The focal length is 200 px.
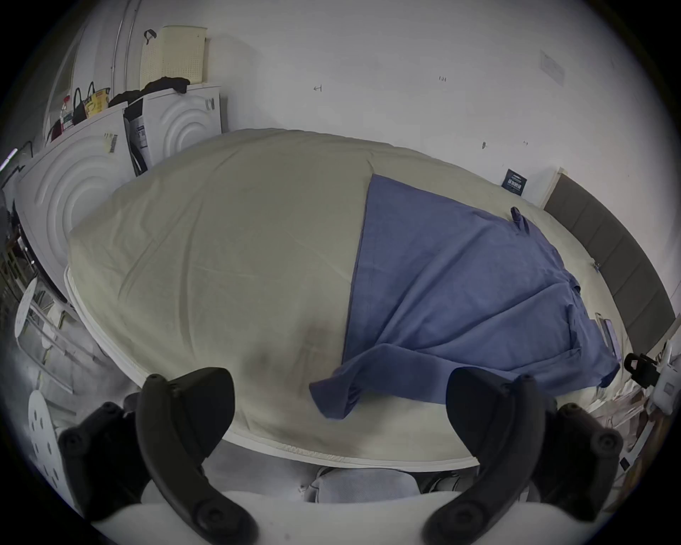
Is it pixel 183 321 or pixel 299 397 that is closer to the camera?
pixel 299 397

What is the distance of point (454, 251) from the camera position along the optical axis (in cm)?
29.7

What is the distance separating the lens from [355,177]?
1.465ft

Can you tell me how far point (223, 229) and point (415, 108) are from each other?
1.109 meters

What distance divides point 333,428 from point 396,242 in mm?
249

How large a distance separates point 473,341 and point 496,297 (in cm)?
10.7

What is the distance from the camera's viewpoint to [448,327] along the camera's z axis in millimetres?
200

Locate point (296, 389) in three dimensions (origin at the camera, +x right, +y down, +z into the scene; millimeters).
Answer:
(-37, 97, 148)

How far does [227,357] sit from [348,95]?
122.2 cm

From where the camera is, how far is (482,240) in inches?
13.48

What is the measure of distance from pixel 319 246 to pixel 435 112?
1095 millimetres

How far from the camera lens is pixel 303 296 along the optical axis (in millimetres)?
212

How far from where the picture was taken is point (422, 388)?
120 millimetres

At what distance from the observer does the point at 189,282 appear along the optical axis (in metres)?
0.200

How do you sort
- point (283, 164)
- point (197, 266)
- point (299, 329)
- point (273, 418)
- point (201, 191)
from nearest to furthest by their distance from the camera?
point (273, 418), point (299, 329), point (197, 266), point (201, 191), point (283, 164)

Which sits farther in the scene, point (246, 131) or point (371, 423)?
point (246, 131)

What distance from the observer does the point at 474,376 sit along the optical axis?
66mm

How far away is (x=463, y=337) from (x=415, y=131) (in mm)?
1116

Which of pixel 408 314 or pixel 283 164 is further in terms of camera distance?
pixel 283 164

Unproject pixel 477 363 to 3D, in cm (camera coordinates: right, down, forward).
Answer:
(14.9, 9.8, 17.3)

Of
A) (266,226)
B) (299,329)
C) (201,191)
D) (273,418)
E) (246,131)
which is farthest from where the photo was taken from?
(246,131)

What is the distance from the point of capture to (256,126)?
98.7cm

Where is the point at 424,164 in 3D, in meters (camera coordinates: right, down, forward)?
(0.329, -0.433, 0.681)
